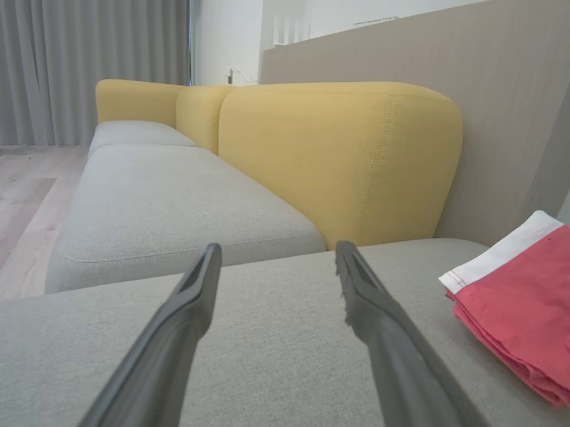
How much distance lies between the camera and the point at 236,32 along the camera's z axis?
2042 millimetres

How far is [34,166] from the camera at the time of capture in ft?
6.955

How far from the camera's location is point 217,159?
1.250 metres

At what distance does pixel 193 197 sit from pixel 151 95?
221.9 cm

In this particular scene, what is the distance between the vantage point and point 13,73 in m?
2.597

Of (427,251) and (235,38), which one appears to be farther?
(235,38)

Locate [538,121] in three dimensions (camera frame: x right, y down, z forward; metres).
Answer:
(0.539, -0.197, 0.620)

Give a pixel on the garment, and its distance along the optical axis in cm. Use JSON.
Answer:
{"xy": [537, 320], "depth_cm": 26.7}

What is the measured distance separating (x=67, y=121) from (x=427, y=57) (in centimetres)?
345.9

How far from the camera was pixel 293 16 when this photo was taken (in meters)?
1.739

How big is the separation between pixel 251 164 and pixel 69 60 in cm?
293.2

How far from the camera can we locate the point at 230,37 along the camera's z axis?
7.060 feet

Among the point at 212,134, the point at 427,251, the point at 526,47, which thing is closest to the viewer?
the point at 427,251

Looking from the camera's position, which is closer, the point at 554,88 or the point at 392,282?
the point at 392,282

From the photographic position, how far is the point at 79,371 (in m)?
0.224

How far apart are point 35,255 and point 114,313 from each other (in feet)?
3.491

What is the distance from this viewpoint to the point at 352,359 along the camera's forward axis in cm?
26.7

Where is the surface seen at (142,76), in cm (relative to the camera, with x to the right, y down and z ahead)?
(-156.8, -150.7, 316.6)
